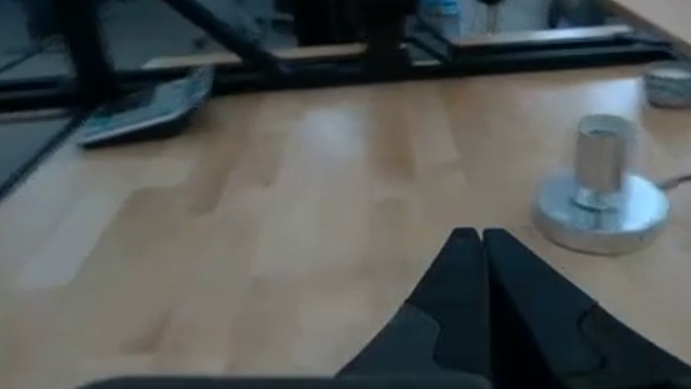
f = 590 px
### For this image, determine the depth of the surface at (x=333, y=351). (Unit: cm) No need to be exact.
36 centimetres

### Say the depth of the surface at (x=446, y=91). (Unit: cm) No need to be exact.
69 centimetres

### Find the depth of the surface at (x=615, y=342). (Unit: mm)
63 millimetres

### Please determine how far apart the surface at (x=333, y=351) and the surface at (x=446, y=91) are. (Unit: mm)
410 millimetres

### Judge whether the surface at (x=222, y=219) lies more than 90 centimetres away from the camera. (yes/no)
no

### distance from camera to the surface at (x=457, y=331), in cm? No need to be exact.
7 centimetres

